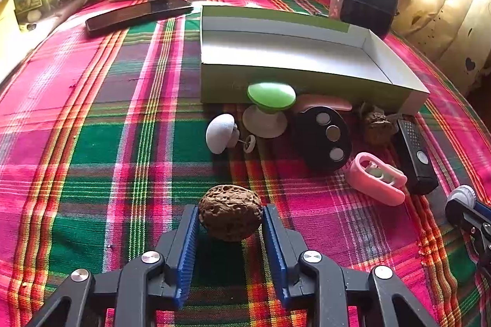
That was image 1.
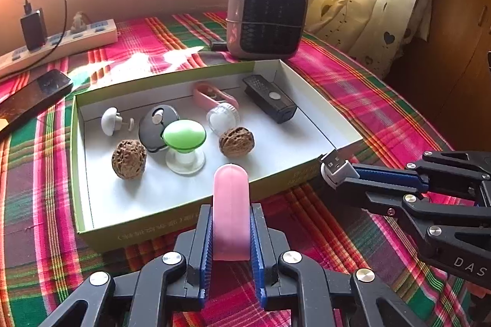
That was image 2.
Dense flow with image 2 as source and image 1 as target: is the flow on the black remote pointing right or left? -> right
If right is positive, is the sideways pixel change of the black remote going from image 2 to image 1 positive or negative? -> positive
